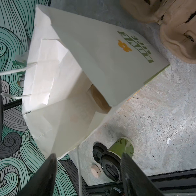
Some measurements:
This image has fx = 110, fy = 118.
Question: Would you say the end effector should go up or down, in its camera view, to point directly at the white picture bag at pixel (79, 51)?
A) down
B) up
Answer: B)

Question: The low black lid at pixel (98, 151), relative to the gripper: left side or right side?
A) right
B) left
Answer: A)

Question: What is the projected distance from the fingertips to the white picture bag at pixel (79, 51) along the approach direction?
A) 7.3 cm
B) 2.7 cm
C) 4.5 cm
D) 11.9 cm
Answer: C)

Question: How far past the fingertips, in the pointing direction, is the brown pulp carrier at pixel (190, 25)?
A) 17.3 cm
B) 26.9 cm
Answer: A)

Question: Left of the end effector or right of it, where's the brown pulp carrier at pixel (190, 25)?
A) right
B) left
Answer: A)

Question: Tell me whether the brown pulp carrier at pixel (190, 25) is above or below the gripper axis in the wrist view, and how far.
A) up: 10.6 cm
B) down: 10.6 cm
Answer: A)

Question: How far sideways must you move the gripper to be aligned with the white picture bag at pixel (79, 51)?
Answer: left: 0.6 cm

